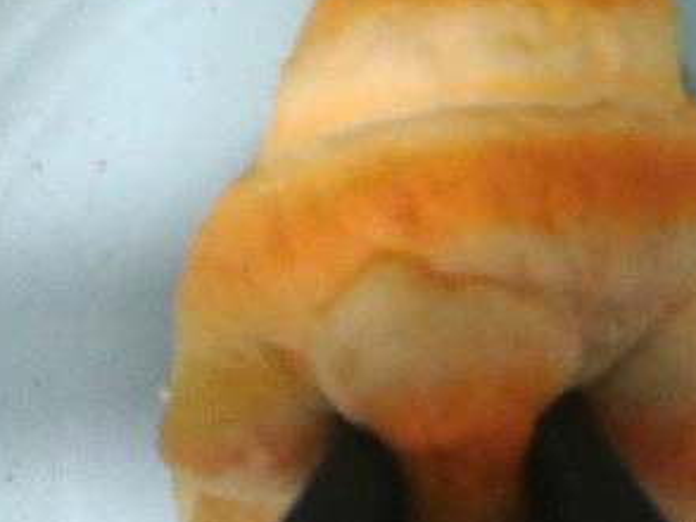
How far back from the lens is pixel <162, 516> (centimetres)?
Approximately 16.2 cm.

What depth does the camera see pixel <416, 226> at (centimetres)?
Around 10.7 cm.

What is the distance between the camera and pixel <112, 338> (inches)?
6.2 in.

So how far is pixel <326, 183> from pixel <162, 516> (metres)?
0.068 m

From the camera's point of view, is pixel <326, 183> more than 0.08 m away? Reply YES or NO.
YES

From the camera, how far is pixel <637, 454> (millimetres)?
Roughly 116 mm.

